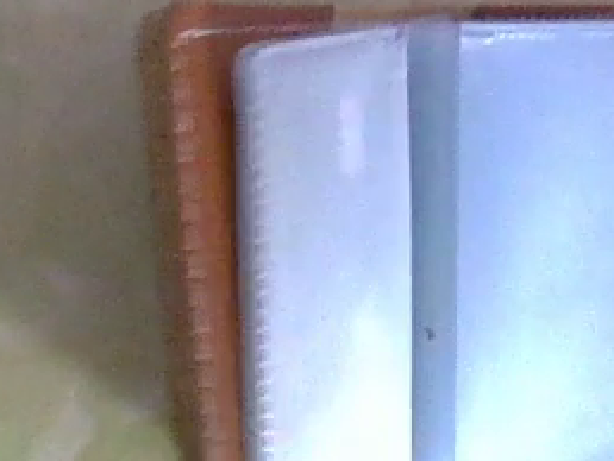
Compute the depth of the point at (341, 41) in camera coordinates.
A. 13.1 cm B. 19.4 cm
A
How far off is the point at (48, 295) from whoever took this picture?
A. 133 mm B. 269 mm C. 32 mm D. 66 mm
A
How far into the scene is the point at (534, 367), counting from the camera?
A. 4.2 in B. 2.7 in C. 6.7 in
C
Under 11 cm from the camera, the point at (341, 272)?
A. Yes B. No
B
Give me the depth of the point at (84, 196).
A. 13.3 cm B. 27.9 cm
A
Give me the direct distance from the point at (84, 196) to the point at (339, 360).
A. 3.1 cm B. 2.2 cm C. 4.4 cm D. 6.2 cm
C
